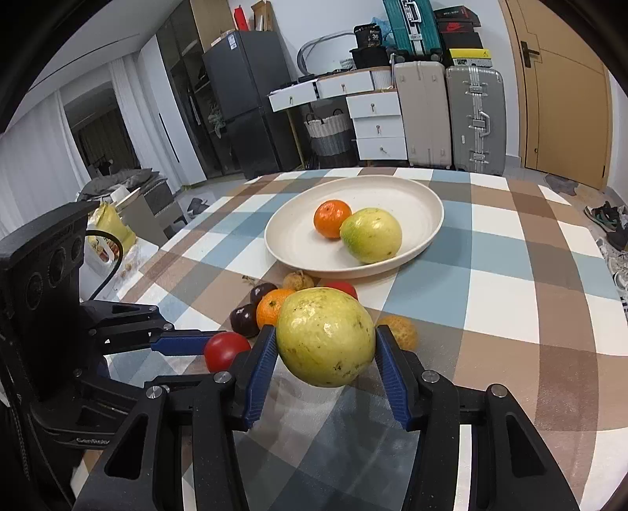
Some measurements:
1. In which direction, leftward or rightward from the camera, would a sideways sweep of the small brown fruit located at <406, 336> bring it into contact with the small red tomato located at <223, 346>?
Leftward.
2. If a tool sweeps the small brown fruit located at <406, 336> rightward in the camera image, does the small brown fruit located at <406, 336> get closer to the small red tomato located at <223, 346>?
No.
